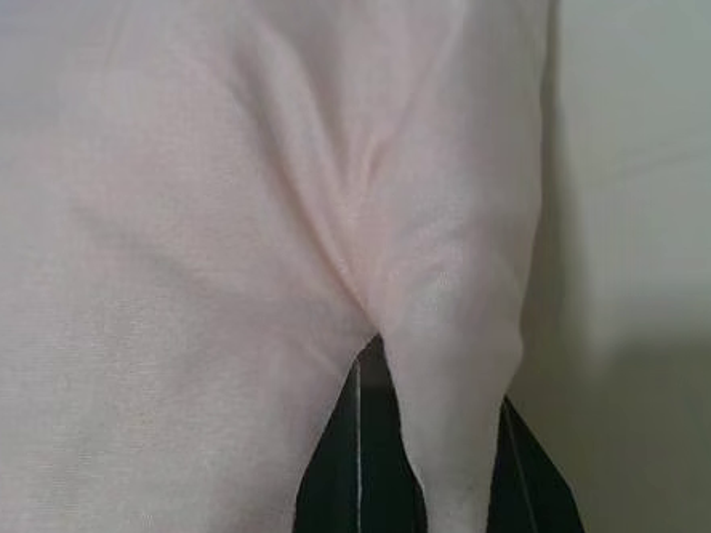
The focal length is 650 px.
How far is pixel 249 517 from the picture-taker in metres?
0.091

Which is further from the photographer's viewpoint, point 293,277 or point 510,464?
point 293,277

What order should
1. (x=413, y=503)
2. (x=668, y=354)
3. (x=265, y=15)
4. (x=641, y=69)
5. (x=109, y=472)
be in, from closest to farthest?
1. (x=413, y=503)
2. (x=109, y=472)
3. (x=265, y=15)
4. (x=668, y=354)
5. (x=641, y=69)

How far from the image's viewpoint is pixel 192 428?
0.100m

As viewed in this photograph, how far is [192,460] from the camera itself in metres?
0.097

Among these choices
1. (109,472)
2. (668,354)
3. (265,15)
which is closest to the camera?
(109,472)

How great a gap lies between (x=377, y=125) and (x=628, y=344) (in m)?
0.142

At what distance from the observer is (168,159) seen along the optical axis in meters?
0.125

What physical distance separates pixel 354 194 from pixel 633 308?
5.88 inches

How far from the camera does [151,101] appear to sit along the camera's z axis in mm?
132

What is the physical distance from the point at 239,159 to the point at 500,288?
0.063 m

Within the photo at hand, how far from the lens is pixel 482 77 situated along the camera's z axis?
11.5 centimetres

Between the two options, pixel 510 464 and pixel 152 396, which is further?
pixel 152 396

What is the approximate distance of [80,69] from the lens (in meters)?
0.147

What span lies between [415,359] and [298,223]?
5.0 centimetres

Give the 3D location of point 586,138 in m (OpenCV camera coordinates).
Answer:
(0.093, -0.051, 0.260)

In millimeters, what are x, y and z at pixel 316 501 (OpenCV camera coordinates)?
(-4, 26, 72)

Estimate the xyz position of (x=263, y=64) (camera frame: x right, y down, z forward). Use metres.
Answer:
(-0.019, -0.042, 0.136)

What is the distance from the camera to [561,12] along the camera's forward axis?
291 mm

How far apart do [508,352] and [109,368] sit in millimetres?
66

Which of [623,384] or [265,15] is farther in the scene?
[623,384]

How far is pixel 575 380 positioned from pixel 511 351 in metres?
0.154

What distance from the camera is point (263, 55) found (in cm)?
13.8
